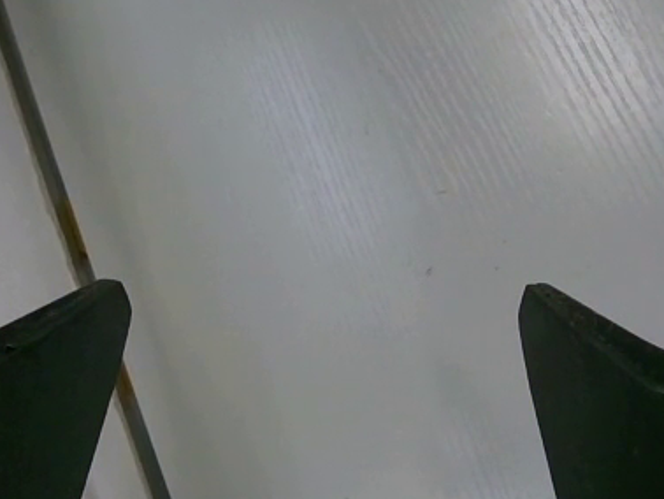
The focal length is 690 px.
Between the thin metal strip located at 34,144 and the point at 23,396, the one lying at greater depth is the thin metal strip located at 34,144.
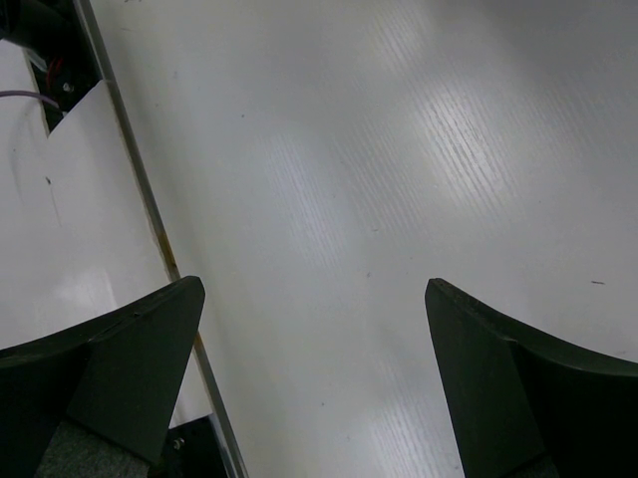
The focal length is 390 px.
Between the white table located at 398,149 and the point at 83,208, the one lying at greater depth is the point at 83,208.
